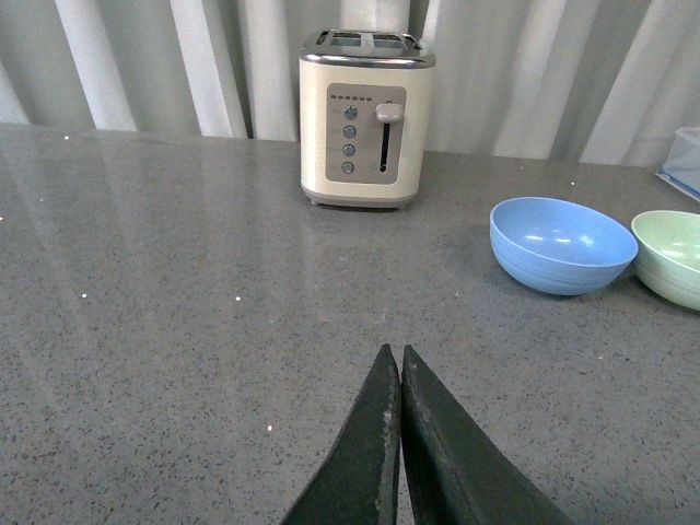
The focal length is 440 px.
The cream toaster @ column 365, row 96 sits 45.7 cm from the camera.
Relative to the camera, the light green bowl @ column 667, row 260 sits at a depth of 38.4 cm.
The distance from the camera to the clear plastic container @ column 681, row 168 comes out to 66.0 cm.
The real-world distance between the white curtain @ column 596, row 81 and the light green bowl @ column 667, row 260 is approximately 43.7 cm.
